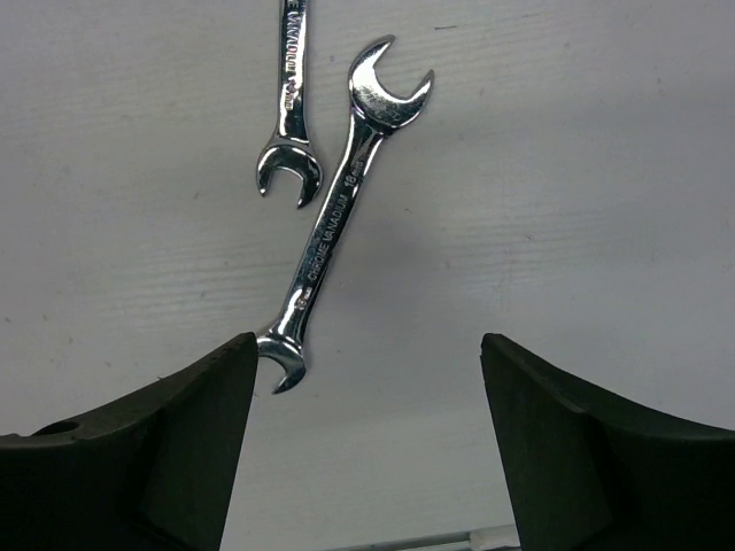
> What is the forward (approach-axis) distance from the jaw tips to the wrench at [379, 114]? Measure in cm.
Looks like 9.8 cm.
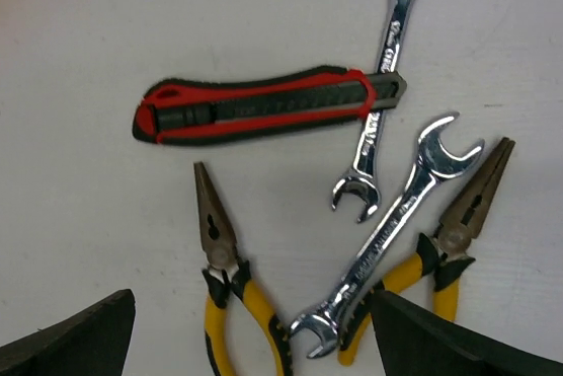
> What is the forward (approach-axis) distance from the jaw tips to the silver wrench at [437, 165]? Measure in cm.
Looks like 9.9 cm.
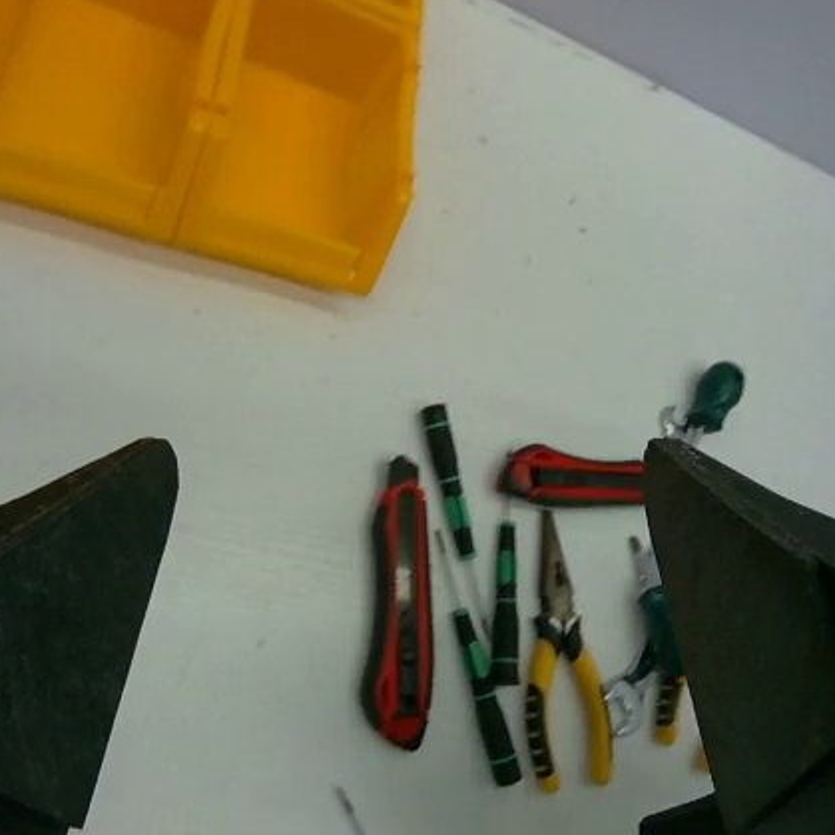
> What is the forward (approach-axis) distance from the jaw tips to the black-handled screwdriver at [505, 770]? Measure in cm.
Looks like 1.7 cm.
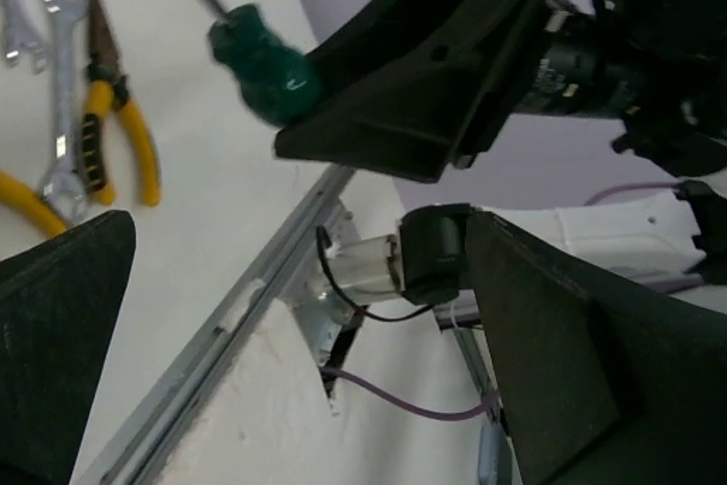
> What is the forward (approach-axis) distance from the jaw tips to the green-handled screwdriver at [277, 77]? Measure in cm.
Looks like 8.1 cm.
